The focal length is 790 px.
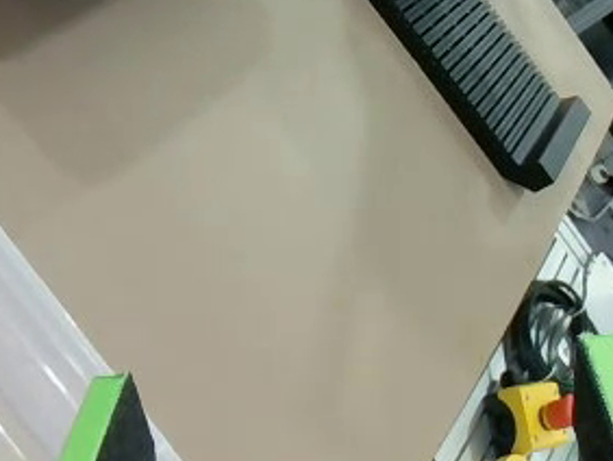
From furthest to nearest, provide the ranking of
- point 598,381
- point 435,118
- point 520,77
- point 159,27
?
point 520,77
point 435,118
point 159,27
point 598,381

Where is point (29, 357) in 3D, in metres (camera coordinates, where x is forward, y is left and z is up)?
(0.386, 0.142, -0.068)

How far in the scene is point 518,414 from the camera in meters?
0.848

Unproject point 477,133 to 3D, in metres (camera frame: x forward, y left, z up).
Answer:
(0.818, -0.181, 0.100)

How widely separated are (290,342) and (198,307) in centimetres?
7.8

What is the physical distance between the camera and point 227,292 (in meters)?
0.557

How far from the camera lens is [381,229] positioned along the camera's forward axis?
0.681 m

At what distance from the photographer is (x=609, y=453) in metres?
0.108

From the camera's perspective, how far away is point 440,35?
0.820 m

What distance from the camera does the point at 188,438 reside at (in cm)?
49.5

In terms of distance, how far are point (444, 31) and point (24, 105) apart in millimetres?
493

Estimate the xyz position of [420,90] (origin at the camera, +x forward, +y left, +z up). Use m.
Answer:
(0.794, -0.118, 0.142)

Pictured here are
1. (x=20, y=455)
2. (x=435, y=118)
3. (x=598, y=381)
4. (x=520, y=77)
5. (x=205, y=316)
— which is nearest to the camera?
(x=598, y=381)

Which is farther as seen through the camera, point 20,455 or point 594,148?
point 594,148

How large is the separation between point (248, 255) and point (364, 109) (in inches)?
8.60

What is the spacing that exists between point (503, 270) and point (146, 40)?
0.413m

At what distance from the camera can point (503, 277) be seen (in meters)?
0.765

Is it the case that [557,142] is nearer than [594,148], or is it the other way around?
[557,142]

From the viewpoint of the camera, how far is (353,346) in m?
0.613

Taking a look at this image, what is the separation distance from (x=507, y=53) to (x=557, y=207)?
192mm

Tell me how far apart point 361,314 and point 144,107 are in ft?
0.772

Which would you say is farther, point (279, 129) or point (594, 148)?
point (594, 148)

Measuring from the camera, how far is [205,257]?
1.819 feet
